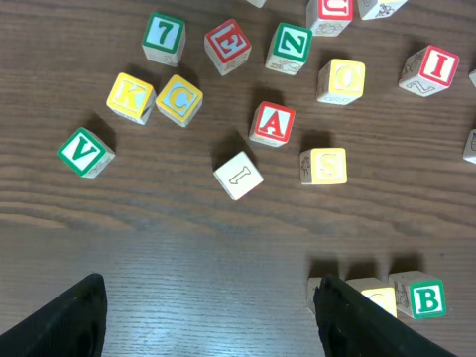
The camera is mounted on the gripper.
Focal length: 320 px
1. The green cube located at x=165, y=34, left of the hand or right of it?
left
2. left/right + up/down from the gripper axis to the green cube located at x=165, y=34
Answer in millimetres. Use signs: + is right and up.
-36, 63
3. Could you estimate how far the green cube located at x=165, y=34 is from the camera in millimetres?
266
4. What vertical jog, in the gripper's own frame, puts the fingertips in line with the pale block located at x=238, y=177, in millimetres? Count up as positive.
-43
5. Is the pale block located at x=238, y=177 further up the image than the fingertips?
yes
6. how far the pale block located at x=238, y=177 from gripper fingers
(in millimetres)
175
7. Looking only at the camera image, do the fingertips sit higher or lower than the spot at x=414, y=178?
lower
